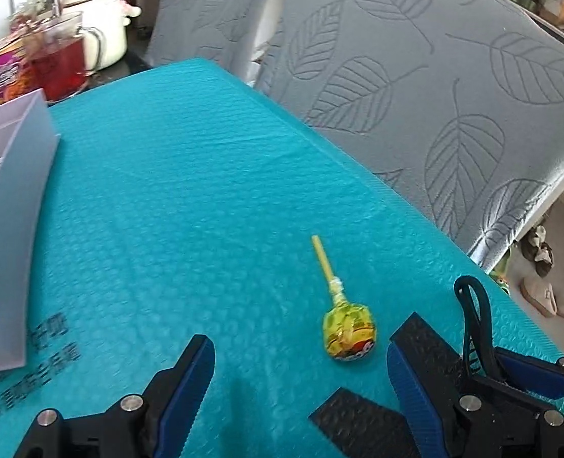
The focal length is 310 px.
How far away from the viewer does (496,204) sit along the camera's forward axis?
273mm

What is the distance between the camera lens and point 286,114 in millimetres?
258

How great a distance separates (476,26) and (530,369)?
0.35m

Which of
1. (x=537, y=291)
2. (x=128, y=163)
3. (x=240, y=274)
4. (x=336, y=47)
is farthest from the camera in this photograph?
(x=537, y=291)

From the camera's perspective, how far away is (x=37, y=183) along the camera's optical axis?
184 mm

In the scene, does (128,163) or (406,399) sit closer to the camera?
(406,399)

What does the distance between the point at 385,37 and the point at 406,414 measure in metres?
0.37

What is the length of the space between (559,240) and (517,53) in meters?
1.77

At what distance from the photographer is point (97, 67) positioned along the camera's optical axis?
0.33 metres

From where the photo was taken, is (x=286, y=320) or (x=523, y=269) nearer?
(x=286, y=320)

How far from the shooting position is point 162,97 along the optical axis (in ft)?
0.89

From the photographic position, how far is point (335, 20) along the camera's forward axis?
326mm

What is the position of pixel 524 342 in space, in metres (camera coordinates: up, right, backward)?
(-0.068, 0.154, -0.144)

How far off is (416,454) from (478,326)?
2.98 inches

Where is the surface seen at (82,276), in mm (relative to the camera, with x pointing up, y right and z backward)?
(-25, -118, -156)

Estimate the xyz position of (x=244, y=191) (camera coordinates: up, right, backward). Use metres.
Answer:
(0.025, -0.025, -0.206)

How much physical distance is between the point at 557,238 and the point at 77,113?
2116 millimetres

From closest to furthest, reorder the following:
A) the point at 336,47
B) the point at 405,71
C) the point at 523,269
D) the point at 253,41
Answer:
the point at 405,71, the point at 336,47, the point at 253,41, the point at 523,269

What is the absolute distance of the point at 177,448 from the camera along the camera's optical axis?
68 millimetres

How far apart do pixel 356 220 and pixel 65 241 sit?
7.56 inches

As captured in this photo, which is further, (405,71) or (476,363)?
(405,71)

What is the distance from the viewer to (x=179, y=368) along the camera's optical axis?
0.09 meters

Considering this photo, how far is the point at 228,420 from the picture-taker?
0.12 metres
